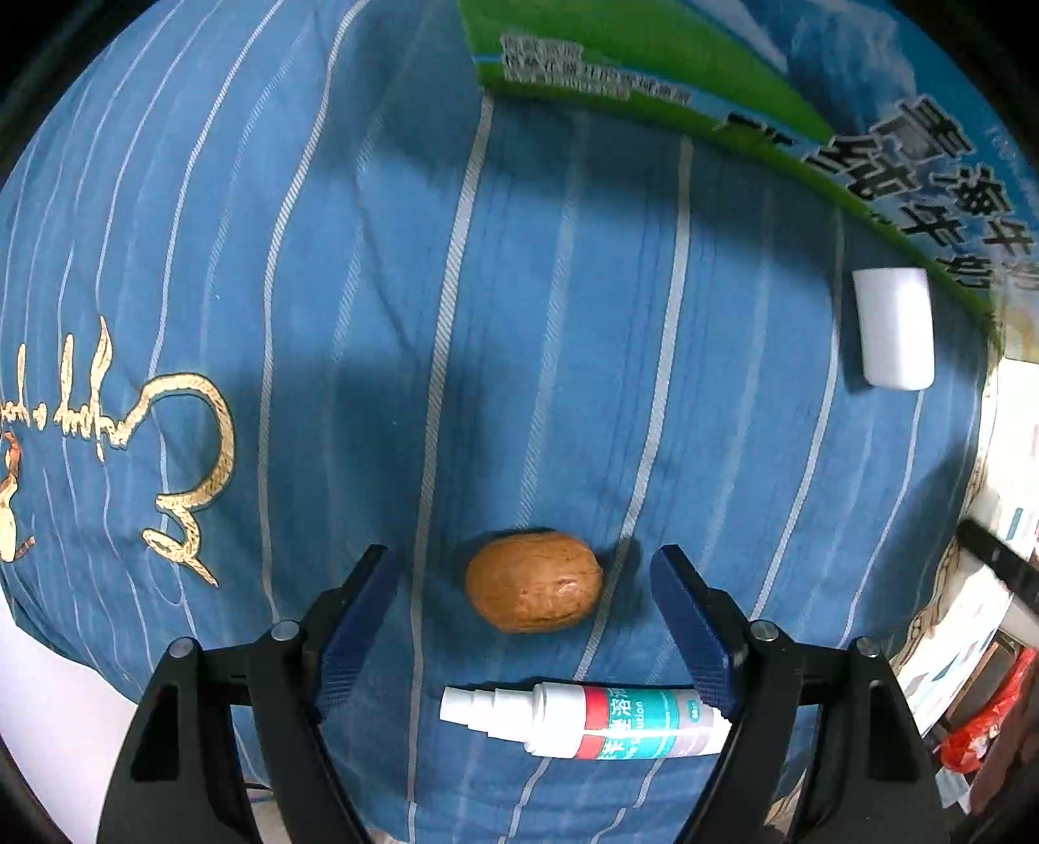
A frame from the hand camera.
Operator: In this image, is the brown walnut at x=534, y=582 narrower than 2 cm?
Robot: no
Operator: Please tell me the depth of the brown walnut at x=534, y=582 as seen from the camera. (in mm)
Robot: about 109 mm
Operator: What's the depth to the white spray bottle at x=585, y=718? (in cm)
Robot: about 11.9 cm
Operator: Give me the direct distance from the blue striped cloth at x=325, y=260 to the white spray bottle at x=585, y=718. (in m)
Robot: about 0.181 m
